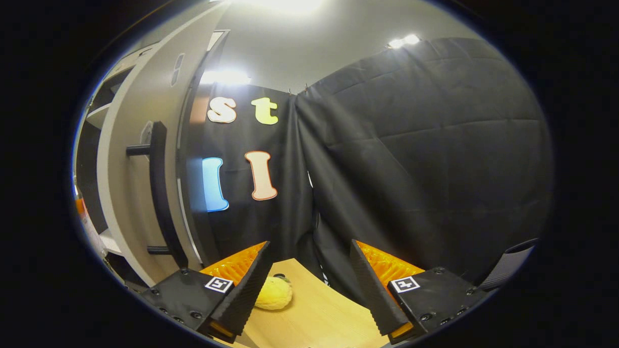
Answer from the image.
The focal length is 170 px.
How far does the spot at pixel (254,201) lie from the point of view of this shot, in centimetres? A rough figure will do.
The camera is 84 centimetres from the spot at pixel (254,201).

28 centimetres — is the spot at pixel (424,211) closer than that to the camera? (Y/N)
N

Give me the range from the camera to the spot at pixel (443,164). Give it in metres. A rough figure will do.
That's 0.49 metres.

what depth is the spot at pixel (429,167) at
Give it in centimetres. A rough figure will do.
Around 54 centimetres.

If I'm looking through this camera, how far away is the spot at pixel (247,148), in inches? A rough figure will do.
The spot at pixel (247,148) sits about 35 inches away.

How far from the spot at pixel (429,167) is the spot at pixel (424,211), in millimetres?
Best guess: 215 millimetres.

